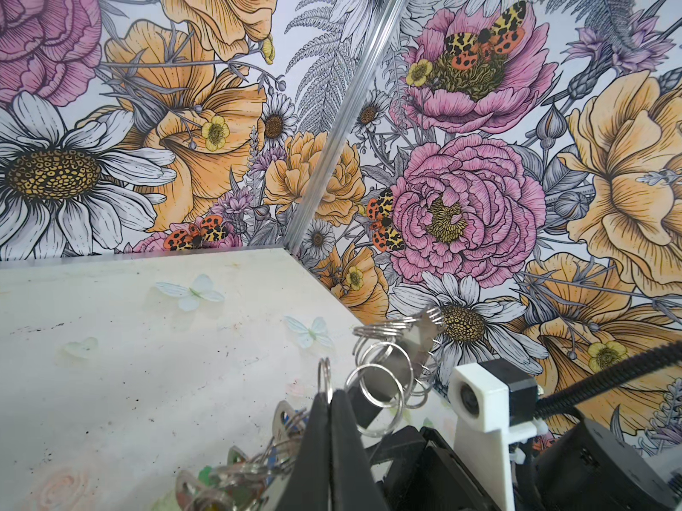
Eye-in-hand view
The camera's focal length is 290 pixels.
quick check: the surface at [587, 253] or the surface at [374, 190] closer to cam?
A. the surface at [374, 190]
B. the surface at [587, 253]
B
Report the depth difference of the surface at [258, 251] with respect to the surface at [244, 410].
A. 372 millimeters
B. 522 millimeters
A
Which is nearer in depth, the surface at [528, 337] or the surface at [270, 196]?
A. the surface at [270, 196]
B. the surface at [528, 337]
B
Please give distance of the surface at [258, 251] from the surface at [270, 196].
A. 89 millimeters
B. 55 millimeters
C. 143 millimeters
C
